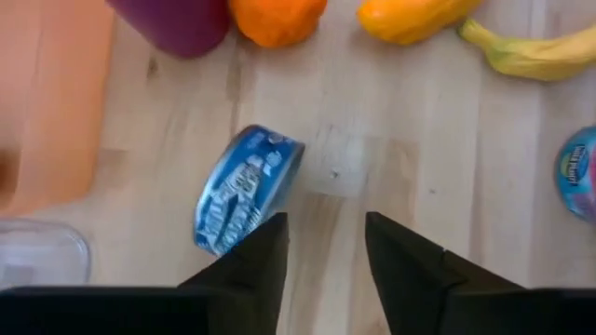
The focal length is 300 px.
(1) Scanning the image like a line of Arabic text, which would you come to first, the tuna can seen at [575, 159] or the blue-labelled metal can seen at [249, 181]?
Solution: the tuna can
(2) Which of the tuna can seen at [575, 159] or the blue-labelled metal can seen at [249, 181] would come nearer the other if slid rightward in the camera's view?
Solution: the blue-labelled metal can
